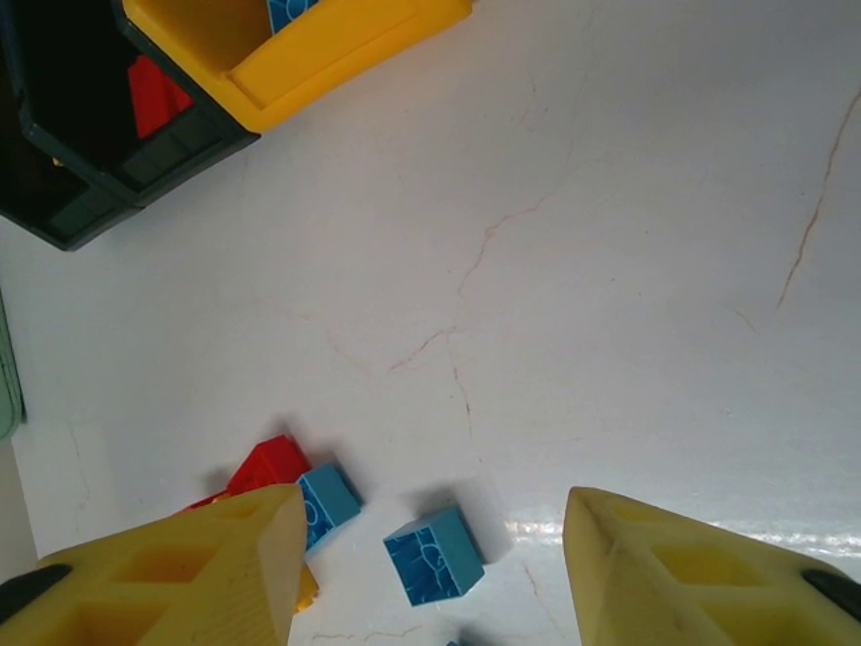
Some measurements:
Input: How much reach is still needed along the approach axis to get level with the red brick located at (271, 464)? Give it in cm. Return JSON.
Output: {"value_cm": 15.0}
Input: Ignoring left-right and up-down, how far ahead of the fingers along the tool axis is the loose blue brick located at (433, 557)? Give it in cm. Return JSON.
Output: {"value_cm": 9.4}
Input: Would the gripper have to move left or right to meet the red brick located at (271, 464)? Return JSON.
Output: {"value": "left"}
